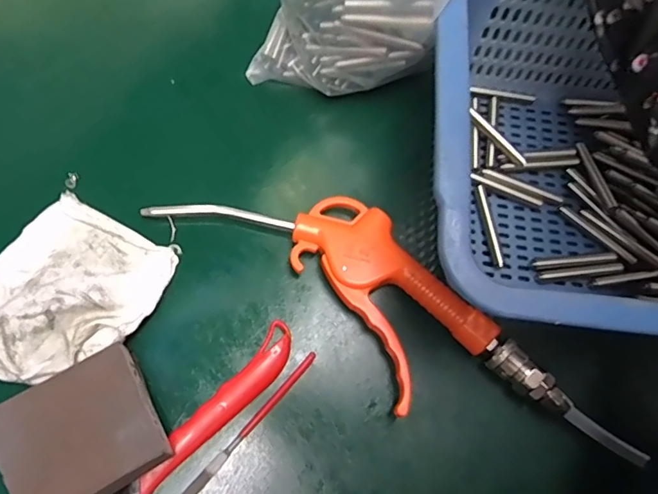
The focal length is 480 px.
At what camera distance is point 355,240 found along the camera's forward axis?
0.311 metres

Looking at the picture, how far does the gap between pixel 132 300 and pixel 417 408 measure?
18.9 centimetres

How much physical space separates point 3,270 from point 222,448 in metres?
0.176

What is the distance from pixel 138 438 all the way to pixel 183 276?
0.102 meters

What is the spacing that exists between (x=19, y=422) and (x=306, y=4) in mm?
292

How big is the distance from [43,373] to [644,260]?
1.265ft

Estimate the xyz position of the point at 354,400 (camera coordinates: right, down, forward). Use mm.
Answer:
(15, 94, 298)

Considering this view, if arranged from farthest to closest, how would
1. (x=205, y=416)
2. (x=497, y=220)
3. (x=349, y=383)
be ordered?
(x=497, y=220)
(x=349, y=383)
(x=205, y=416)

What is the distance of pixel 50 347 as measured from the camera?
27.1 centimetres

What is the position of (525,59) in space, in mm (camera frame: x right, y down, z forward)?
(140, -134, 356)

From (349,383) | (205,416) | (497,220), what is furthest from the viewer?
(497,220)

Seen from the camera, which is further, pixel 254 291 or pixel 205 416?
pixel 254 291

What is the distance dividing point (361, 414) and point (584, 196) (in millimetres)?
219

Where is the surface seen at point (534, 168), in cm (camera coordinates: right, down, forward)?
(14.9, -5.7, 36.3)

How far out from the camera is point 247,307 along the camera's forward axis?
0.309m

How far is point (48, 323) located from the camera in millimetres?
270

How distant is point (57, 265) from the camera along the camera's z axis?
0.296m

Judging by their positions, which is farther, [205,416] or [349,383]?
[349,383]

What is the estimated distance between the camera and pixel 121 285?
0.293 meters

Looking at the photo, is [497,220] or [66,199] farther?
[497,220]

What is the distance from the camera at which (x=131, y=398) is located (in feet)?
0.848

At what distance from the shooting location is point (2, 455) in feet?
0.788

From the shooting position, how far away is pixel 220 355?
298 millimetres
